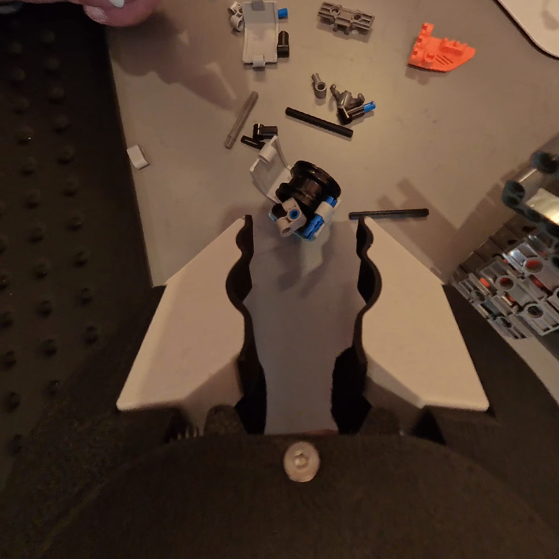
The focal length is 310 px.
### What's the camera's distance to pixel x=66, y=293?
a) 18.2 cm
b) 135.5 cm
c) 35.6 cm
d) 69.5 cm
a) 18.2 cm

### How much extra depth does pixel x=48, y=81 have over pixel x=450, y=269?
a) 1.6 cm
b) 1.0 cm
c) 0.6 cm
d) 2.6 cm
d) 2.6 cm

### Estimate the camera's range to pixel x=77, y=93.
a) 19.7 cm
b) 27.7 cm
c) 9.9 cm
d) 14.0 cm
a) 19.7 cm

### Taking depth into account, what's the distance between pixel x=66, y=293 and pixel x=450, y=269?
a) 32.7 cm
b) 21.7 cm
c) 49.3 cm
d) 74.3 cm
b) 21.7 cm

